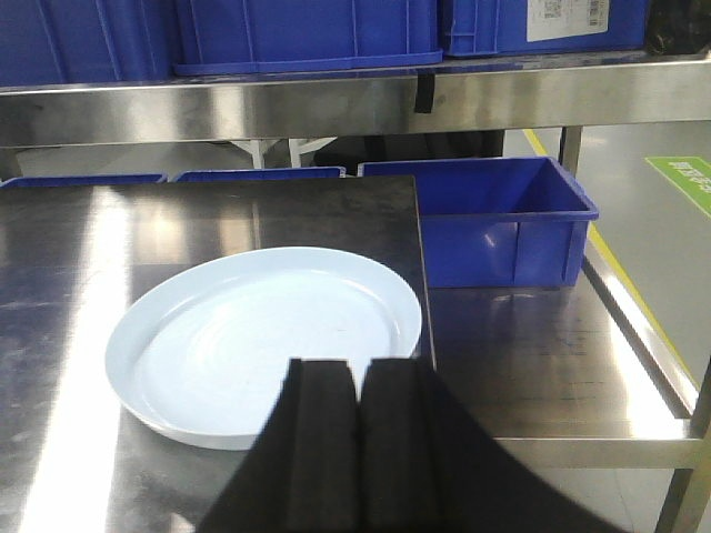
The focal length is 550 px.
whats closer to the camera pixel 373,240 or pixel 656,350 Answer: Pixel 373,240
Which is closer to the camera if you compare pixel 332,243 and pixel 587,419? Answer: Pixel 332,243
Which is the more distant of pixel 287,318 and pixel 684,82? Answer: Pixel 684,82
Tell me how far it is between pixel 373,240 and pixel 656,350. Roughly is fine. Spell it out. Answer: Sixty-five centimetres
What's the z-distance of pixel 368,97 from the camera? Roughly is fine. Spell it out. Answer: Fifty-five centimetres
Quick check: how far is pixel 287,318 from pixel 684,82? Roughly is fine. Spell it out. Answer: Forty-two centimetres
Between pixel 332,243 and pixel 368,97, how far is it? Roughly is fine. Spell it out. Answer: Seventeen centimetres
